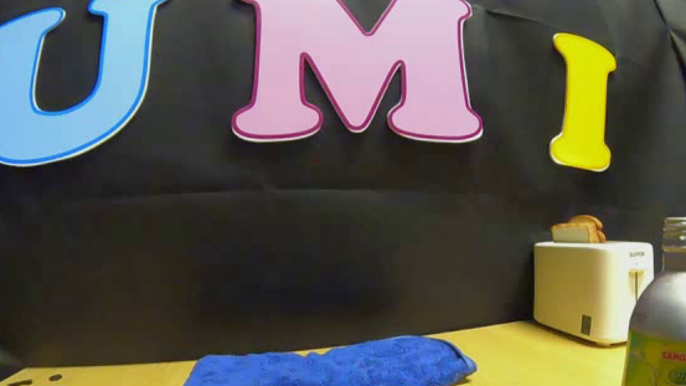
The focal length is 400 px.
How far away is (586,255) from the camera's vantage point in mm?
534

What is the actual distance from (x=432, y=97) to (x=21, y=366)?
2.894 feet

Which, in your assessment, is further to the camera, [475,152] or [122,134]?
[475,152]

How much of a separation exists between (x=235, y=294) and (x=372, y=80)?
1.379 feet

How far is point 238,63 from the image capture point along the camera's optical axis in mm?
570

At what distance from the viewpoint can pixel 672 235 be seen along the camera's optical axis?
6.15 inches

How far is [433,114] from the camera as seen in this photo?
61.7cm

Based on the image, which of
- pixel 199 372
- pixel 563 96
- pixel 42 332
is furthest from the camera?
pixel 563 96

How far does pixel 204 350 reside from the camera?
1.764ft

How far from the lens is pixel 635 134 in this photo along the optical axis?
0.69m

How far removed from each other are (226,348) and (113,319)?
191 mm

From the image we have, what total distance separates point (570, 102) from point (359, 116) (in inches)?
16.38

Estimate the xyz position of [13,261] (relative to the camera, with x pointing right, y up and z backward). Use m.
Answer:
(-0.530, -0.072, -0.477)

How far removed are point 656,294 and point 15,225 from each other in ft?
2.46

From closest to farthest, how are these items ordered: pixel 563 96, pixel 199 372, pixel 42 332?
pixel 199 372 → pixel 42 332 → pixel 563 96

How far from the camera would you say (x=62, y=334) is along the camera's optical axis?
0.50 meters

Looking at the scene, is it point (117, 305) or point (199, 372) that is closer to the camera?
point (199, 372)

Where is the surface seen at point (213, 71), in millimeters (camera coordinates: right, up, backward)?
(-187, 220, -561)

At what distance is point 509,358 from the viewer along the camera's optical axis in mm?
474

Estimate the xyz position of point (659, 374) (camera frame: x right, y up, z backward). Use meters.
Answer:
(0.156, -0.084, -0.130)

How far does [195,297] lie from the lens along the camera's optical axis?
21.34 inches

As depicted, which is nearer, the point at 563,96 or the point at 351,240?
the point at 351,240

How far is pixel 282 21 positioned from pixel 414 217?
0.42 m
